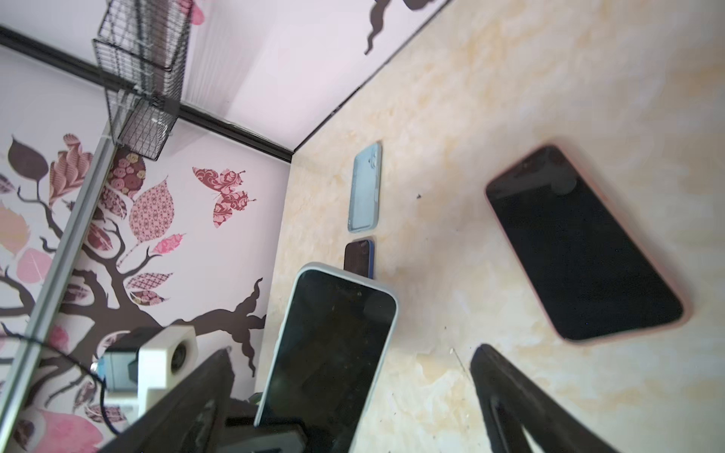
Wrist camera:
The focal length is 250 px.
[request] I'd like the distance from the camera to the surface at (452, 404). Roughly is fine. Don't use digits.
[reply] two hundred fifty-two millimetres
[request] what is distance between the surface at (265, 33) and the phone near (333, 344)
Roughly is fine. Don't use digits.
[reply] five hundred eighty-eight millimetres
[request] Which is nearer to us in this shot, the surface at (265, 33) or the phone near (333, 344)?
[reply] the phone near (333, 344)
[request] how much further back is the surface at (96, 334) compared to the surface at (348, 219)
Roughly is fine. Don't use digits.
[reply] seventy-four millimetres
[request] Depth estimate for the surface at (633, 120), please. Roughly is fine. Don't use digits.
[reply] one hundred ninety-four millimetres
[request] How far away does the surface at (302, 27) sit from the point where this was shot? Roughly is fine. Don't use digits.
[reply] five hundred eleven millimetres
